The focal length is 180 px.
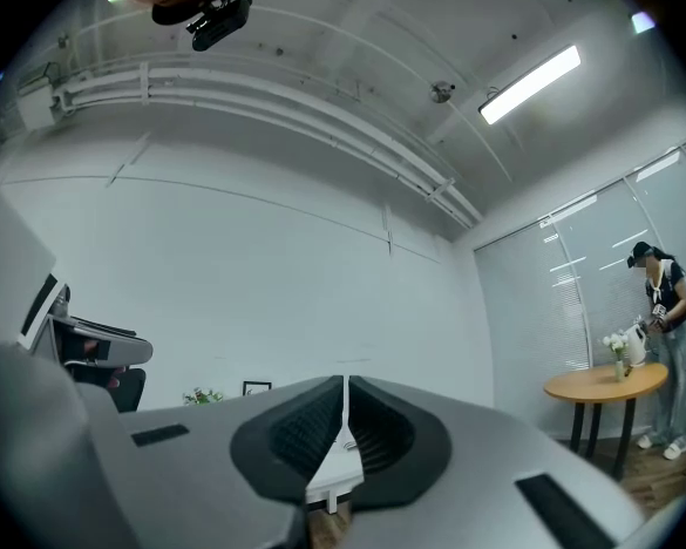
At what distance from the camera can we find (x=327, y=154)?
1.889 metres

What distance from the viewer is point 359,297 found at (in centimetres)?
136.0

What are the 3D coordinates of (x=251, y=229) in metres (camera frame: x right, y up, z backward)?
(-0.634, 0.320, -1.145)

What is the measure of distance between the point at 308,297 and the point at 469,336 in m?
2.159

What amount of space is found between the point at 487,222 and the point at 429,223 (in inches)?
33.32

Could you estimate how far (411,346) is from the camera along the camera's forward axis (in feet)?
4.702

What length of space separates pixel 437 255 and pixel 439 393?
1669mm

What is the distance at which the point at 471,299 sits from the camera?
2.066 m

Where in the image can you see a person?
[659, 306]

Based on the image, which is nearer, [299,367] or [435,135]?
[299,367]

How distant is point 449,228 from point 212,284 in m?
3.147

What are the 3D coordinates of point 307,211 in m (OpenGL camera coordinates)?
(-0.290, 0.521, -1.420)

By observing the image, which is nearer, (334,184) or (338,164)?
(334,184)

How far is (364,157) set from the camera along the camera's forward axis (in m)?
1.507

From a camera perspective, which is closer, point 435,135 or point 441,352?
point 441,352

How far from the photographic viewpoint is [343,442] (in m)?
0.592

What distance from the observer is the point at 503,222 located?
1864 millimetres

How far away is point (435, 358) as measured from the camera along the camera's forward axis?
1.535m
